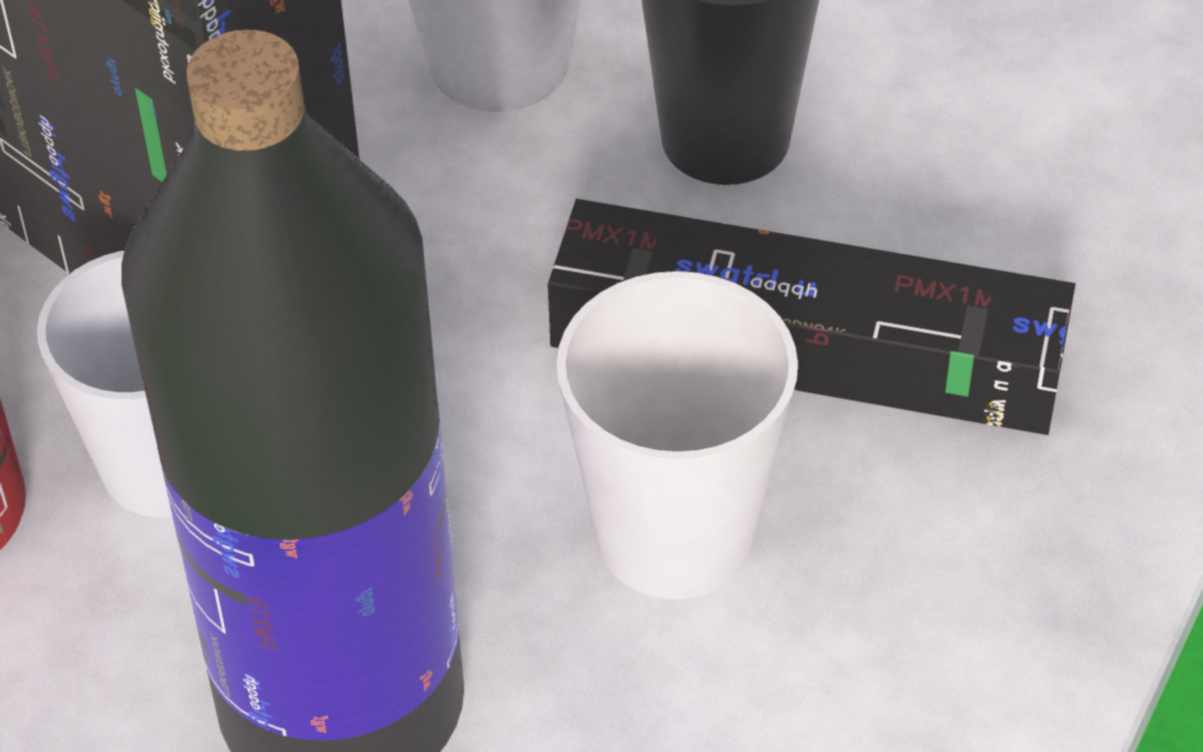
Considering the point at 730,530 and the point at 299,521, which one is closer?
the point at 299,521

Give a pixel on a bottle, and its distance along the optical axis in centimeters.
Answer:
(297, 420), 81.4 centimeters

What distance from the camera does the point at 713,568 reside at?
1016 mm

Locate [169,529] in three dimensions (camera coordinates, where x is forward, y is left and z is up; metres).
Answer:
(1.053, 0.160, -0.057)

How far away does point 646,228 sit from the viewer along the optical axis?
3.577 ft

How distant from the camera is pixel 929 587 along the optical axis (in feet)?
3.386

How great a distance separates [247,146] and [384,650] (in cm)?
21.5

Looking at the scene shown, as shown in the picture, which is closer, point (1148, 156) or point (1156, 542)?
point (1156, 542)

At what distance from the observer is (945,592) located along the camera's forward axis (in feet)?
3.381

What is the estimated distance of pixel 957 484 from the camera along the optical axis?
1.061 meters

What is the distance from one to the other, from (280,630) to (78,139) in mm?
239

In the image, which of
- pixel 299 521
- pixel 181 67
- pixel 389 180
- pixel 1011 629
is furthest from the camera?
pixel 389 180

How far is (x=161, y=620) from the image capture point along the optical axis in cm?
102.7

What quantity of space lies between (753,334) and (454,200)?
0.202m

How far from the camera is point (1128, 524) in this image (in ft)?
3.440

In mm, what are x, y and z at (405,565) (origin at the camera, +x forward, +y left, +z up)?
(894, 62, -60)

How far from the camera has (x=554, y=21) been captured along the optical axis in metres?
1.147

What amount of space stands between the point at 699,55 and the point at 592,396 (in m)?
0.159
